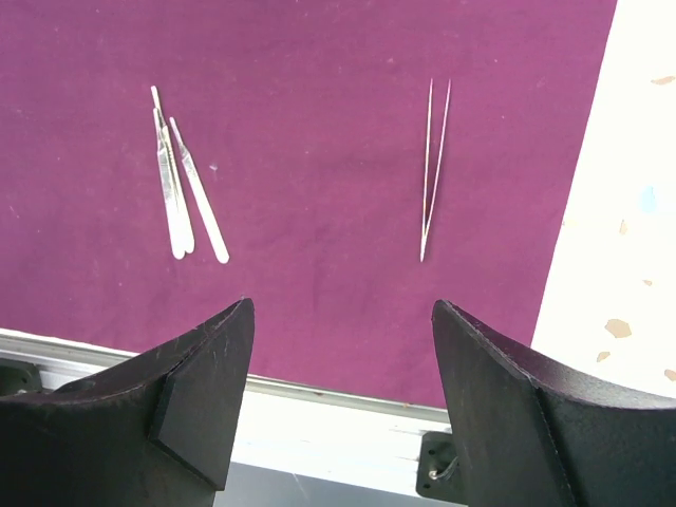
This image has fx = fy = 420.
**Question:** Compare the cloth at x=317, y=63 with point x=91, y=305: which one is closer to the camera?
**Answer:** cloth at x=317, y=63

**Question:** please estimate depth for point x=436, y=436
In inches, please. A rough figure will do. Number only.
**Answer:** 15

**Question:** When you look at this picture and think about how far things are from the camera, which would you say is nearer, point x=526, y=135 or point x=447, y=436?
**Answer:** point x=526, y=135

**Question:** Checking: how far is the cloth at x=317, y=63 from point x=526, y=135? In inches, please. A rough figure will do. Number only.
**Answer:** 6

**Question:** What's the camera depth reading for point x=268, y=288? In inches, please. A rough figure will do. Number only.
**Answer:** 14

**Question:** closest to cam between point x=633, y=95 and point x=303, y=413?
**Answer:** point x=633, y=95

